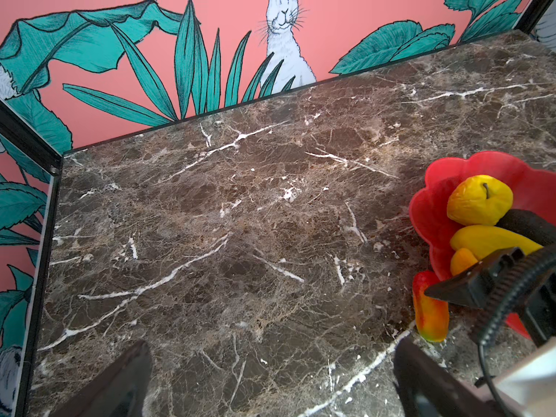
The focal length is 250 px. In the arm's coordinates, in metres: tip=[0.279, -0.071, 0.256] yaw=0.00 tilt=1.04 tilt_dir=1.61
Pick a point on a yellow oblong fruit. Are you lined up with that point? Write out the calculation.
Yellow oblong fruit: pixel (479, 202)
Going straight down, the gripper lands at: (284, 374)
Offset right in the picture ≈ 0.259 m
Offset up in the picture ≈ 0.170 m
Picture right, in the arm's axes = (cos(yaw), sin(yaw)) = (cos(0.00), sin(0.00)) = (1.000, 0.000)
Picture up, in the arm's axes = (-sin(yaw), cos(yaw)) = (0.000, 1.000)
Move = offset right × picture right + offset up × picture up = 0.259 × (1.000, 0.000) + 0.170 × (0.000, 1.000) = (0.259, 0.170) m
Target = tip + move = (0.279, -0.071) + (0.259, 0.170) = (0.538, 0.099) m
Length of the move = √(0.259² + 0.170²) = 0.310 m
Lined up (within 0.02 m)? 0.310 ≥ 0.02, so no
